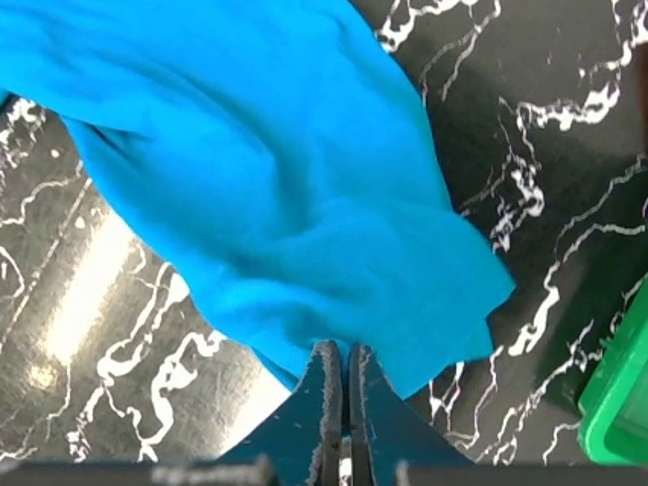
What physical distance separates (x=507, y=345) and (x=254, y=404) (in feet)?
0.579

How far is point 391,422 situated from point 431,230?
0.866ft

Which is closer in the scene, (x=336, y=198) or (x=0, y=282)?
(x=336, y=198)

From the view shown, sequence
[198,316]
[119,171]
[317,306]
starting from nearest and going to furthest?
1. [317,306]
2. [119,171]
3. [198,316]

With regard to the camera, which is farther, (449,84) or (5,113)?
(5,113)

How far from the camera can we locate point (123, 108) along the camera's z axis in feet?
1.216

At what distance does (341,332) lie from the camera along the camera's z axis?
0.348 meters

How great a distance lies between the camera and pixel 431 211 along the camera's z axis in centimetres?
34.8

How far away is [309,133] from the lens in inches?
14.60

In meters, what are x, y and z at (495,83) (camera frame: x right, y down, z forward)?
(0.109, -0.101, 0.378)

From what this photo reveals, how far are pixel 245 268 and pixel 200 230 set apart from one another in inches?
1.48

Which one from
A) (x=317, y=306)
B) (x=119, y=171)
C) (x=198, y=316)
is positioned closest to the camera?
(x=317, y=306)

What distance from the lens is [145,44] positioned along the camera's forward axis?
0.381m

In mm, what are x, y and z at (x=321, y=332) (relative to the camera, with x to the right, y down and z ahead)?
(-1, 53, 350)

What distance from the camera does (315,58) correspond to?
1.212 ft

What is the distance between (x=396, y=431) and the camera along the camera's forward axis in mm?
87

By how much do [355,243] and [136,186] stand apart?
14.1 centimetres

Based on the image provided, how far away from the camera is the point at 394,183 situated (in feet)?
1.169

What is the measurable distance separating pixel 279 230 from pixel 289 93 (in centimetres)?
8.5

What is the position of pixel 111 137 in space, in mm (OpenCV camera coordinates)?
(-132, -65, 381)

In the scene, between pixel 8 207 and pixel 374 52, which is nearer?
pixel 374 52

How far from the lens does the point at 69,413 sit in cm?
42.2

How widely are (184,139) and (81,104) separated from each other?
0.220ft
